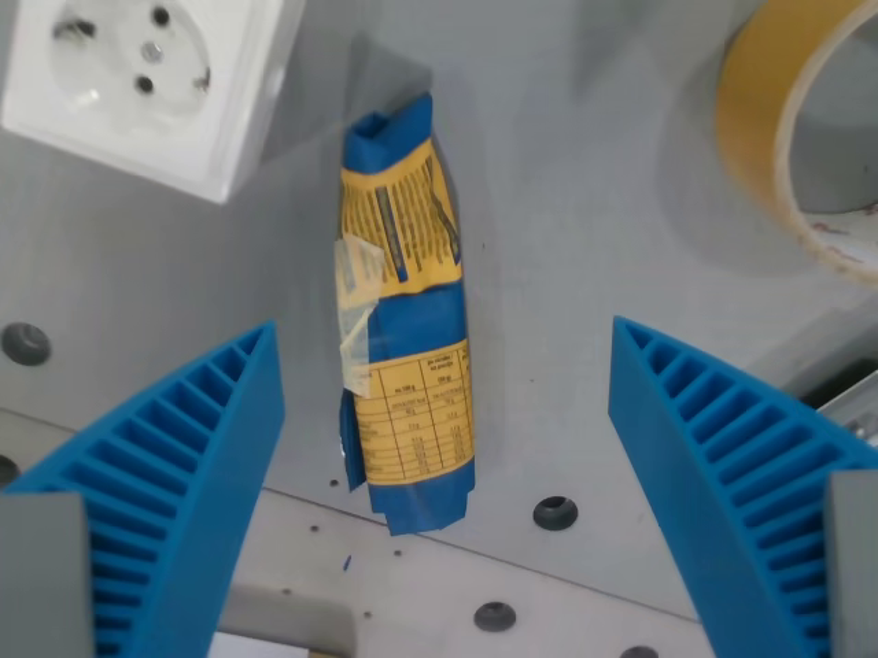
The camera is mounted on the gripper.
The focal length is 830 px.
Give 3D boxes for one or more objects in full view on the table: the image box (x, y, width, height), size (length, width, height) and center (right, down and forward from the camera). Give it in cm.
- blue yellow snack wrapper: [335, 96, 140, 439]; [14.8, 4.4, 3.6]; [-1.1, 0.0, 27.8] cm

